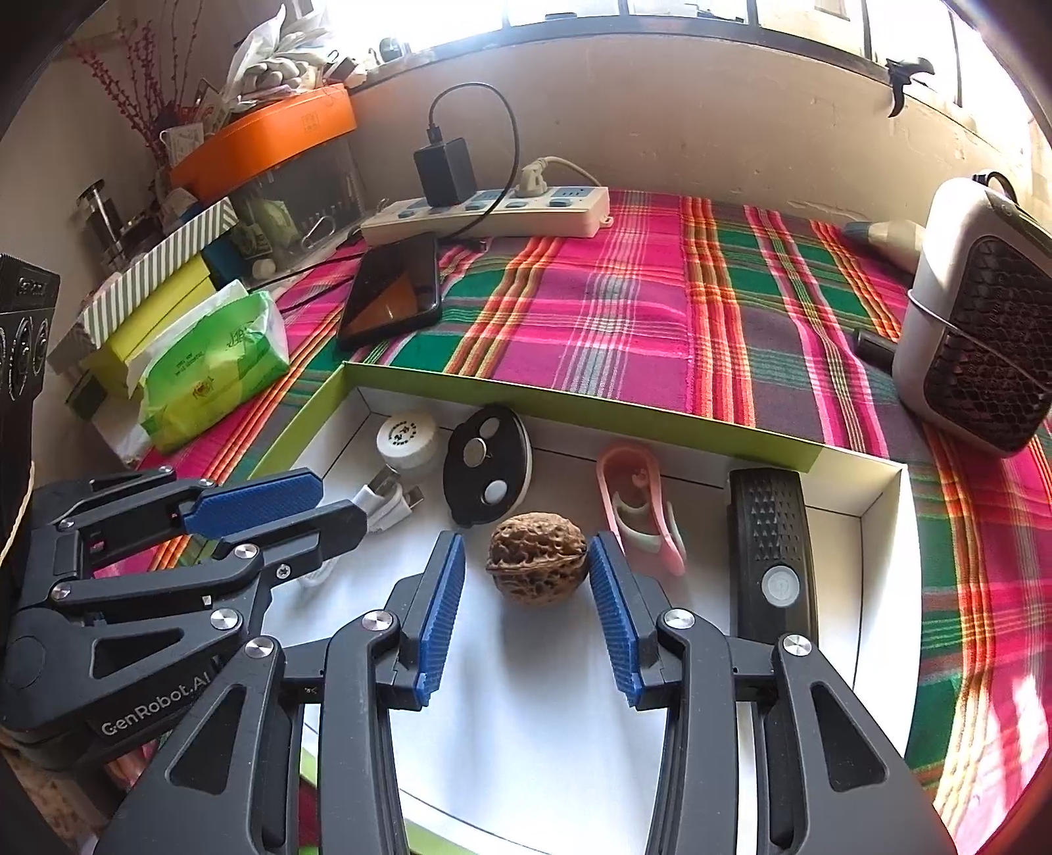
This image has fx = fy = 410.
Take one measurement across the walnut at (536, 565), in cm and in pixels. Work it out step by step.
Actual size: about 2.9 cm
Edges: (536, 512), (536, 605)
Apparent size = 605 - 512 = 93 px
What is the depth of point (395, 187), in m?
0.471
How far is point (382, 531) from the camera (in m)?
0.156
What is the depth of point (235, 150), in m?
0.272
